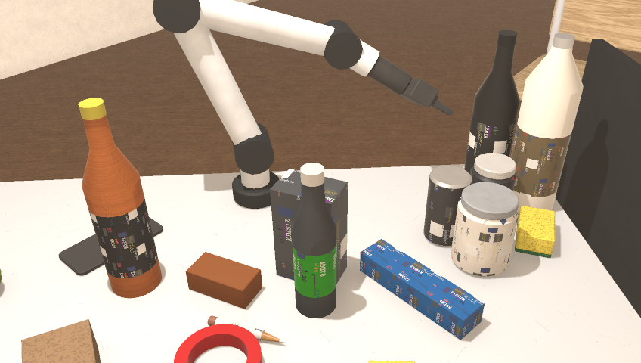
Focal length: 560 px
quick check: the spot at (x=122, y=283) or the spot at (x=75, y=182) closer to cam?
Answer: the spot at (x=122, y=283)
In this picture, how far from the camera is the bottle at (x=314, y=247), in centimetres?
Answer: 72.6 centimeters
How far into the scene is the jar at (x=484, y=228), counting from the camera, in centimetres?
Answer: 80.9 centimeters
